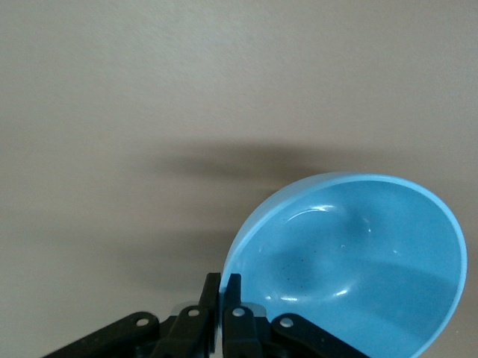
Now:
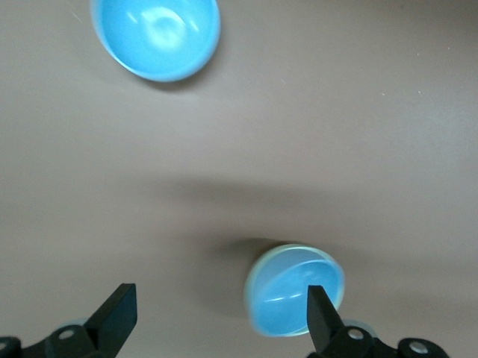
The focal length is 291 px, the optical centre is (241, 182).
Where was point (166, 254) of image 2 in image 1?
[124, 215]
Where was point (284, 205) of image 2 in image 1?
[317, 130]
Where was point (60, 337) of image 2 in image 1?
on the gripper
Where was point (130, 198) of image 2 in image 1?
[53, 122]
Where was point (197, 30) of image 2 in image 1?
out of view
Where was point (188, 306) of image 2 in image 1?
[166, 293]
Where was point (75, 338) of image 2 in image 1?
on the gripper
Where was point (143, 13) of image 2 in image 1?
out of view
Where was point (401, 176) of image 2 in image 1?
out of view
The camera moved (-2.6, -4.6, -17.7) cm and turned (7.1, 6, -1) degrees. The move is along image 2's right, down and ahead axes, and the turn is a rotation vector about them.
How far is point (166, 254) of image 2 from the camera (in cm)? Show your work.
Match in image 1: (124, 215)
Lens distortion: small
Without the rotation = (124, 215) rotated by (-7.1, -6, 1) degrees = (83, 252)
Disparity in x = 83 - 166 = -83 px
Pixels from centre = 83 - 241 = -158 px
Depth = (focal length * move right - pixels from centre * move ahead) / disparity = (291 * (-2.6) - (-158) * (-17.7)) / (-83) = (-756.6 - 2796.6) / (-83) = -3553.2 / (-83) = 42.8 cm
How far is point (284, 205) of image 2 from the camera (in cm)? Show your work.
Match in image 1: (317, 130)
Lens distortion: small
Without the rotation = (317, 130) rotated by (-7.1, -6, 1) degrees = (285, 168)
Disparity in y = 168 - 205 = -37 px
Pixels from centre = 168 - 182 = -14 px
Depth = (focal length * move down - pixels from centre * move ahead) / disparity = (291 * (-4.6) - (-14) * (-17.7)) / (-37) = (-1338.6 - 247.8) / (-37) = -1586.4 / (-37) = 42.9 cm
